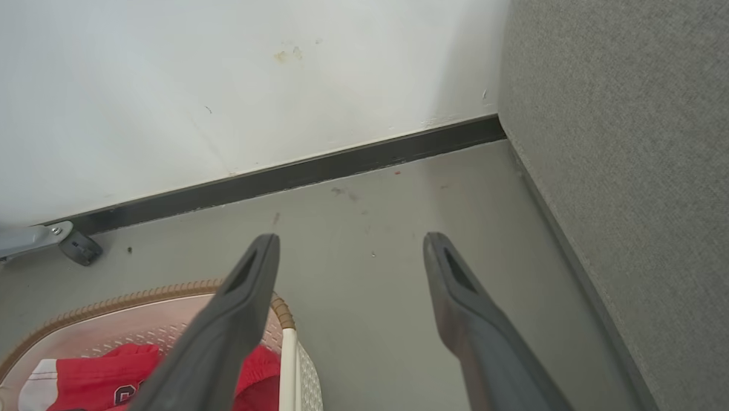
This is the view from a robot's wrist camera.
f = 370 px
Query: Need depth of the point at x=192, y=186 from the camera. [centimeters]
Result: 58.3 cm
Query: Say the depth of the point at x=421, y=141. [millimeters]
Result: 542 mm
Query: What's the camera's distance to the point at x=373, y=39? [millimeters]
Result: 435 mm
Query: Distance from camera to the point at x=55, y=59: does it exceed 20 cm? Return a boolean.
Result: true
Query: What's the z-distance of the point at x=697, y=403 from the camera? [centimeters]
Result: 17.7 cm
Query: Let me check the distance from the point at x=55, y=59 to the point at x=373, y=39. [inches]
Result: 14.7 in
